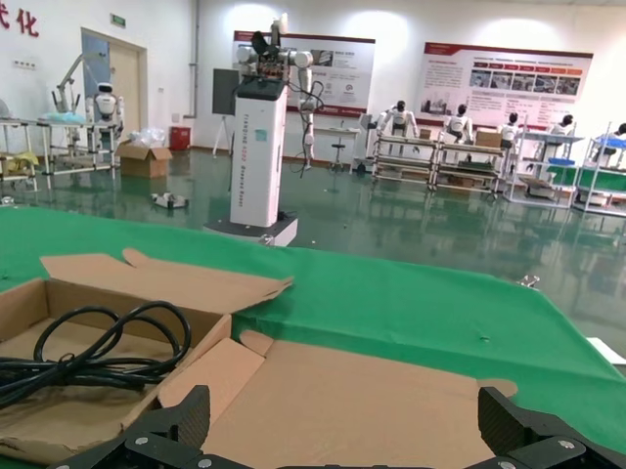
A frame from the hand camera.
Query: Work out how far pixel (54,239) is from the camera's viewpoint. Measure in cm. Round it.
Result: Approximately 71 centimeters
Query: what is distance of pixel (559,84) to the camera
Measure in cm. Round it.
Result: Approximately 572 centimeters
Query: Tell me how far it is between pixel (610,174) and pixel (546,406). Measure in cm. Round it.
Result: Approximately 562 centimeters
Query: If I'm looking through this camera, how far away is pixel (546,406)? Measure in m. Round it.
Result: Approximately 0.41 meters
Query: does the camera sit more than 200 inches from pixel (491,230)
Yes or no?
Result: No
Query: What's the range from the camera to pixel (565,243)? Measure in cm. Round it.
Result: Approximately 386 centimeters
